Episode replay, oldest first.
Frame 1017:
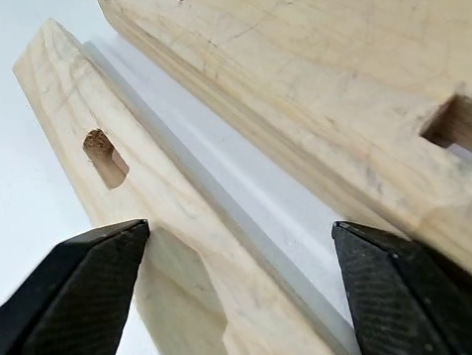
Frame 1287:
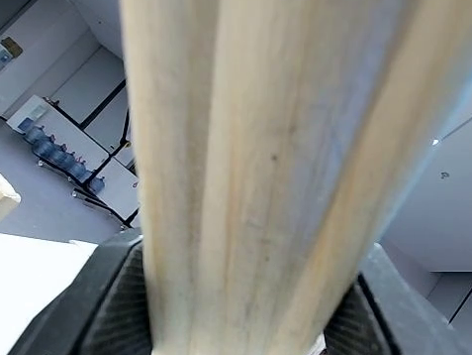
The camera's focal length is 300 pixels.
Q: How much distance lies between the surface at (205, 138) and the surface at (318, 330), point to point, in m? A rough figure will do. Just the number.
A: 0.05
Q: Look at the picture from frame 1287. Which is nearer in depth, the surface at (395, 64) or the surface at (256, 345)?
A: surface at (395, 64)
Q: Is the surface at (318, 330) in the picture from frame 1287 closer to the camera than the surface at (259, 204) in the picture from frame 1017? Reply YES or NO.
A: YES
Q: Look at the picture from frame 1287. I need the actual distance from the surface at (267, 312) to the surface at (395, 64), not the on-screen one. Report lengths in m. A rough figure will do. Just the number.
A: 0.05
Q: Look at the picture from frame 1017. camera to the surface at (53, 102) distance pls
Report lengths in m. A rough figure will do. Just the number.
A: 0.15
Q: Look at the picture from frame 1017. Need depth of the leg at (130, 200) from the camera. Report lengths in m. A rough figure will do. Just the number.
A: 0.11
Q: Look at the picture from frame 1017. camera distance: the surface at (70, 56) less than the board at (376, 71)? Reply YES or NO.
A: NO
